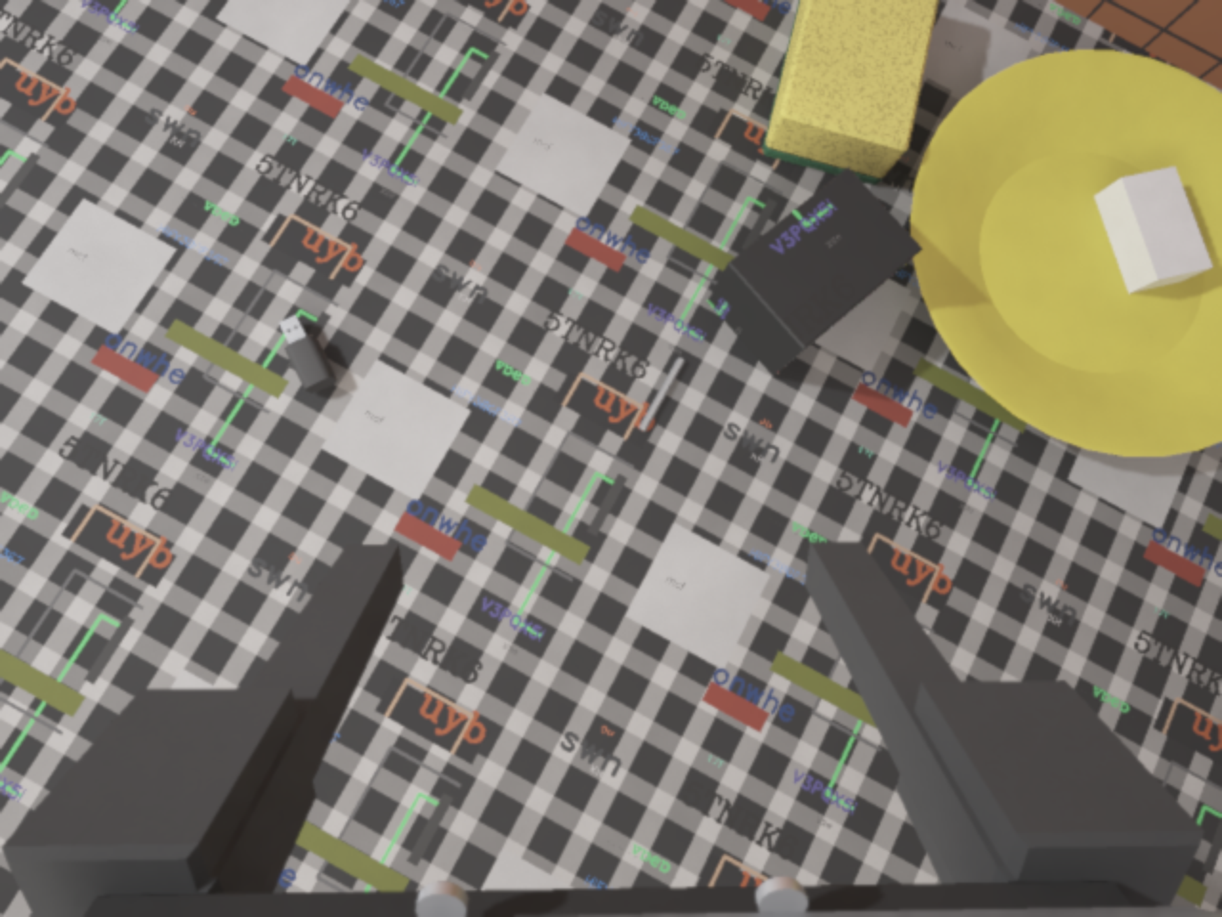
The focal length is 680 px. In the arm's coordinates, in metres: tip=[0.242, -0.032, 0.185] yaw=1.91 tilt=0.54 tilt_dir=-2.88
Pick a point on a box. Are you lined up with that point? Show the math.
Box: at (810, 270)
Going straight down, the gripper lands at: (587, 557)
Offset right in the image ~ 0.094 m
Offset up in the image ~ 0.119 m
Image right, in the arm's axes = (cos(yaw), sin(yaw)) = (cos(1.91), sin(1.91)) = (-0.333, 0.943)
Image up, in the arm's axes = (-sin(yaw), cos(yaw)) = (-0.943, -0.333)
Move = offset right * image right + offset up * image up = 0.094 * (-0.333, 0.943) + 0.119 * (-0.943, -0.333) = (-0.144, 0.049) m
Target = tip + move = (0.242, -0.032) + (-0.144, 0.049) = (0.098, 0.017) m
Distance to move = sqrt((-0.144)**2 + 0.049**2) = 0.152 m
Lined up (within 0.02 m)? 0.152 >= 0.02, so no
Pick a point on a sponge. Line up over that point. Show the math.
Sponge: at (850, 85)
Going straight down, the gripper lands at: (587, 557)
Offset right in the image ~ 0.123 m
Offset up in the image ~ 0.215 m
Image right, in the arm's axes = (cos(yaw), sin(yaw)) = (cos(1.91), sin(1.91)) = (-0.333, 0.943)
Image up, in the arm's axes = (-sin(yaw), cos(yaw)) = (-0.943, -0.333)
Move = offset right * image right + offset up * image up = 0.123 * (-0.333, 0.943) + 0.215 * (-0.943, -0.333) = (-0.244, 0.044) m
Target = tip + move = (0.242, -0.032) + (-0.244, 0.044) = (-0.002, 0.012) m
Distance to move = sqrt((-0.244)**2 + 0.044**2) = 0.248 m
Lined up to begin with (within 0.02 m)? 0.248 >= 0.02, so no
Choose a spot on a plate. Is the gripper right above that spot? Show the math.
Plate: at (1054, 255)
Going straight down, the gripper lands at: (587, 557)
Offset right in the image ~ 0.236 m
Offset up in the image ~ 0.148 m
Image right, in the arm's axes = (cos(yaw), sin(yaw)) = (cos(1.91), sin(1.91)) = (-0.333, 0.943)
Image up, in the arm's axes = (-sin(yaw), cos(yaw)) = (-0.943, -0.333)
Move = offset right * image right + offset up * image up = 0.236 * (-0.333, 0.943) + 0.148 * (-0.943, -0.333) = (-0.218, 0.173) m
Target = tip + move = (0.242, -0.032) + (-0.218, 0.173) = (0.024, 0.141) m
Distance to move = sqrt((-0.218)**2 + 0.173**2) = 0.278 m
Lined up (within 0.02 m)? 0.278 >= 0.02, so no
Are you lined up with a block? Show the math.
Block: at (1152, 230)
Going straight down, the gripper lands at: (587, 557)
Offset right in the image ~ 0.272 m
Offset up in the image ~ 0.153 m
Image right, in the arm's axes = (cos(yaw), sin(yaw)) = (cos(1.91), sin(1.91)) = (-0.333, 0.943)
Image up, in the arm's axes = (-sin(yaw), cos(yaw)) = (-0.943, -0.333)
Move = offset right * image right + offset up * image up = 0.272 * (-0.333, 0.943) + 0.153 * (-0.943, -0.333) = (-0.235, 0.206) m
Target = tip + move = (0.242, -0.032) + (-0.235, 0.206) = (0.007, 0.174) m
Distance to move = sqrt((-0.235)**2 + 0.206**2) = 0.313 m
Lined up (within 0.02 m)? 0.313 >= 0.02, so no
